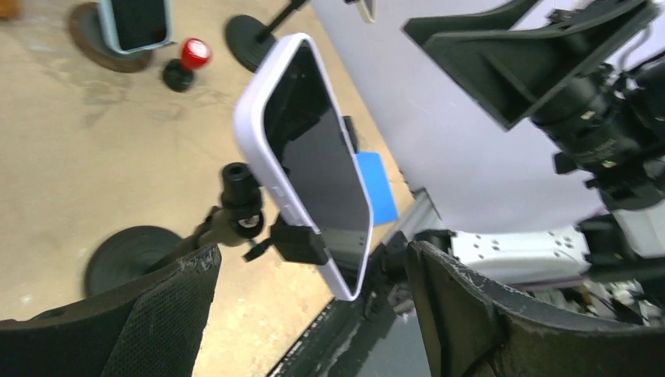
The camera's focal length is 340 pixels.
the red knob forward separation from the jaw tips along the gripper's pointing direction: 12.8 inches
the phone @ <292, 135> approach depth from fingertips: 1.2 inches
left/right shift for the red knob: left by 6.5 inches
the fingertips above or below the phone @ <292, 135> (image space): below
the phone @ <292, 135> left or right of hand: left
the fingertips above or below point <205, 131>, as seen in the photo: below
